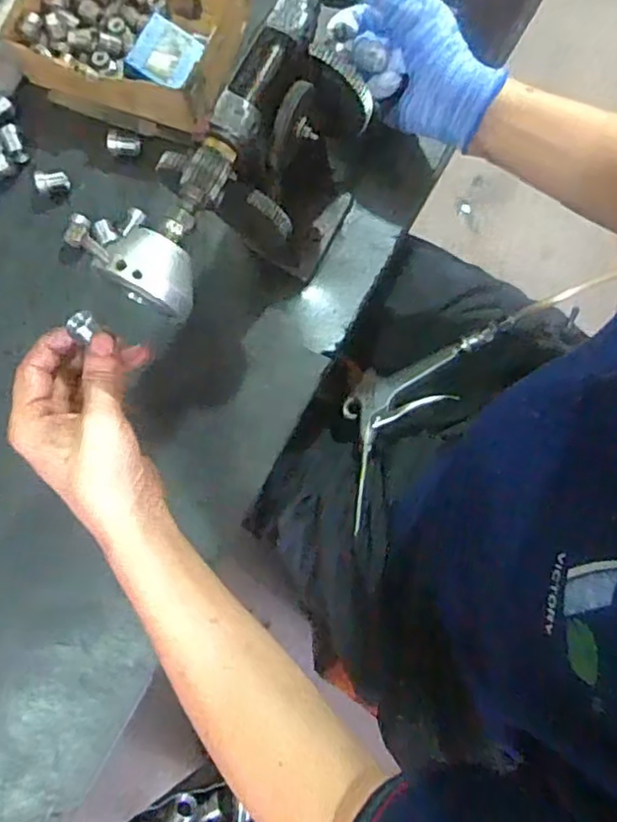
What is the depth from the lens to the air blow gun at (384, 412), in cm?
59.3
